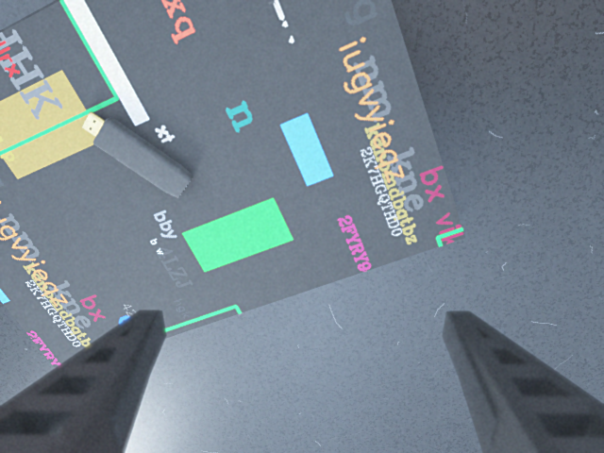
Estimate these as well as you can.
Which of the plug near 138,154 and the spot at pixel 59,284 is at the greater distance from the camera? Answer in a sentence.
The spot at pixel 59,284 is the more distant one.
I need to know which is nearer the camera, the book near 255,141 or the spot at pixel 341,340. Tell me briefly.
The book near 255,141, it seems.
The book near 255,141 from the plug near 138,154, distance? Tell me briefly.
Just about 0.048 metres.
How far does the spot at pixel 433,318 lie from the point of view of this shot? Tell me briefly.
Somewhere near 0.237 metres.
